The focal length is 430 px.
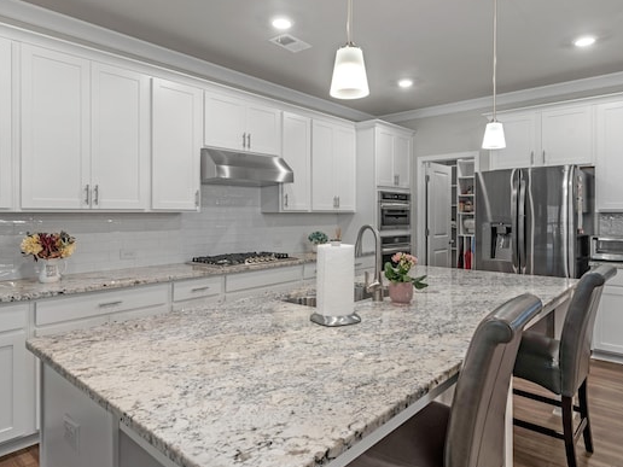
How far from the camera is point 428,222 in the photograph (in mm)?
5707

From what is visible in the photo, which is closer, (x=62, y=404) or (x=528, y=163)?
(x=62, y=404)

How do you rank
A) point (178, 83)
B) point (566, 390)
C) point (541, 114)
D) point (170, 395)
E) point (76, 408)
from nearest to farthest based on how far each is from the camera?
point (170, 395), point (76, 408), point (566, 390), point (178, 83), point (541, 114)

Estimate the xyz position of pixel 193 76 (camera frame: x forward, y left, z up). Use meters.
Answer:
(3.78, 1.03, 1.38)

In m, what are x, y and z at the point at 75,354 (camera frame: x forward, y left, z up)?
(1.36, 0.72, -0.37)

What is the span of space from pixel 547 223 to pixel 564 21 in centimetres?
177

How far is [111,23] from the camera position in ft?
10.2

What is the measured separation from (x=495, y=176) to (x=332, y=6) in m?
2.47

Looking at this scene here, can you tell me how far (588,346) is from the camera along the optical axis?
2.24m

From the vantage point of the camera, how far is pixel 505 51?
357 cm

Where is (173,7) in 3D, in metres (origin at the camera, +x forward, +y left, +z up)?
(2.88, 0.93, 1.52)

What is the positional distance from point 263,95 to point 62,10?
1963 millimetres

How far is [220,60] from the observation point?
12.7ft

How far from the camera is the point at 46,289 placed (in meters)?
2.57

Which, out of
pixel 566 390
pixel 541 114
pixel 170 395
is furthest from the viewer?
pixel 541 114

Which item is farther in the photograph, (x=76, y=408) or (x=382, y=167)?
(x=382, y=167)

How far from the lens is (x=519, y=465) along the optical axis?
233 cm

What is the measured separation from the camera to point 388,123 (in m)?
5.15

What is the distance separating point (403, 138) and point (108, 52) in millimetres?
3522

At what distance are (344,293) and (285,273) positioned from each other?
2338 mm

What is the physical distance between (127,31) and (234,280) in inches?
81.9

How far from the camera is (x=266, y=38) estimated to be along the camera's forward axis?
3.33 meters

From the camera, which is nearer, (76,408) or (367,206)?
(76,408)
